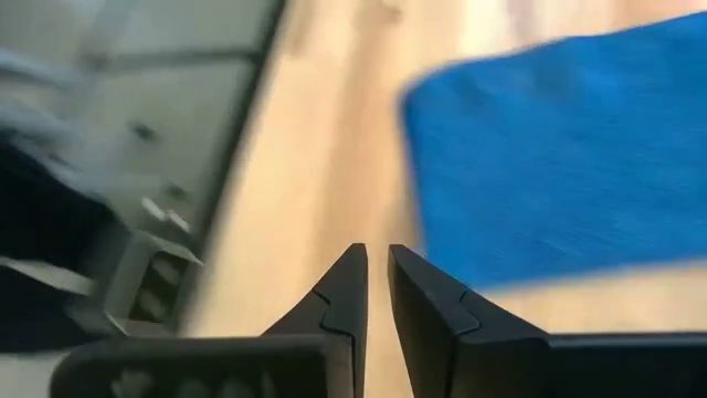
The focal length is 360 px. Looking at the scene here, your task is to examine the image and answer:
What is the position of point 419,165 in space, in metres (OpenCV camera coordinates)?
(0.039, -0.020, 0.210)

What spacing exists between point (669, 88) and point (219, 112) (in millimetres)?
286

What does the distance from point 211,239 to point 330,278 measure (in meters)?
0.17

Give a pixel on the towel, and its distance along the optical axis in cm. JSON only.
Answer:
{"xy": [563, 155], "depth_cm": 18.8}

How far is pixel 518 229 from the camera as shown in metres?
0.18

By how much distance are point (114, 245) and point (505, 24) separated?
0.27 meters

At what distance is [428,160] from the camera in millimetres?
209

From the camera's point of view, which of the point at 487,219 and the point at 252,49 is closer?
the point at 487,219

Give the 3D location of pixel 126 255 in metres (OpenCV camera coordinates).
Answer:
(-0.108, 0.027, 0.170)

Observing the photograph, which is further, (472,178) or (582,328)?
(472,178)

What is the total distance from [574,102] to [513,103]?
0.105ft

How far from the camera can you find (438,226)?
0.19 meters

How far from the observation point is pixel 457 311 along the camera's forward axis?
0.07 meters

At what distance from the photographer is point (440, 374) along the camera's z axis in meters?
0.07

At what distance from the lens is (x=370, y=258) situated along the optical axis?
0.20 metres

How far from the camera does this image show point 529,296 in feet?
0.55

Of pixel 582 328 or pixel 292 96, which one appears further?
pixel 292 96

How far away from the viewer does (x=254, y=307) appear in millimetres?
200
